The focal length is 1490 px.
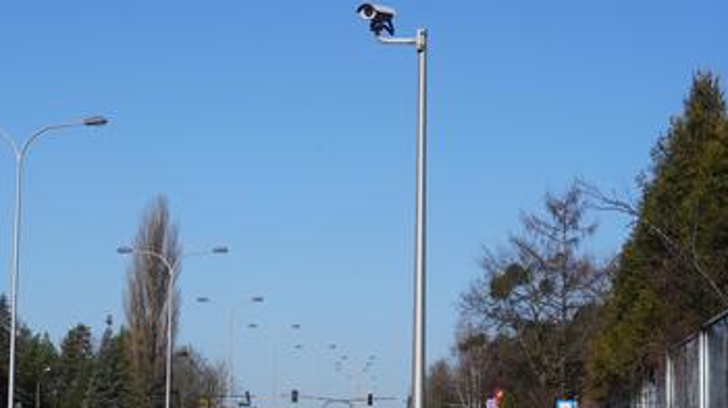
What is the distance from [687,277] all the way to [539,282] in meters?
30.0

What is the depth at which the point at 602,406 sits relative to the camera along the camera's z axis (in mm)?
43152

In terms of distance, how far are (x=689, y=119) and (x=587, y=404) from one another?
12.7 meters

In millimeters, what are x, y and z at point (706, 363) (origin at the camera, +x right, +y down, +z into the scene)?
(5737, 2684, 25587)

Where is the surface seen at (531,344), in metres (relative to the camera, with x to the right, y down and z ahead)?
(7.14, 6.02, 64.54)

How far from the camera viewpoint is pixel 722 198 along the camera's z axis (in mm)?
34196

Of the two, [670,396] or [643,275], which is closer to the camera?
[670,396]

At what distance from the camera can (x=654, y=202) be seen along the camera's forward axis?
3693 cm

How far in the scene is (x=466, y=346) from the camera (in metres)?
74.1

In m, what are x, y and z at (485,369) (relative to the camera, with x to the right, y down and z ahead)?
(6.31, 8.61, 78.20)

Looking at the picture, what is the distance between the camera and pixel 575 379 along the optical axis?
64301 mm

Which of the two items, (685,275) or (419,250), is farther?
(685,275)

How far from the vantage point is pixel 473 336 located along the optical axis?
72.1 m

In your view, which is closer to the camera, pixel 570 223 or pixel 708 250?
pixel 708 250

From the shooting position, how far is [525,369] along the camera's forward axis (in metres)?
67.5

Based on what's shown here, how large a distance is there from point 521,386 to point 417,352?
53.4 m

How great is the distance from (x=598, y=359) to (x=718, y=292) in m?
10.2

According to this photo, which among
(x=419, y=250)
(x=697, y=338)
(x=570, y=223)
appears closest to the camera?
(x=419, y=250)

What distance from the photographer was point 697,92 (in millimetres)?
37801

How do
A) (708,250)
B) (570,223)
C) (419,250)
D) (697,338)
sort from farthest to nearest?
(570,223) > (708,250) > (697,338) > (419,250)

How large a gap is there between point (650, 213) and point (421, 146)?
20.2 meters

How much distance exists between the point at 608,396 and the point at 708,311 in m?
8.13

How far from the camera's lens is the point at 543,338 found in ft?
212
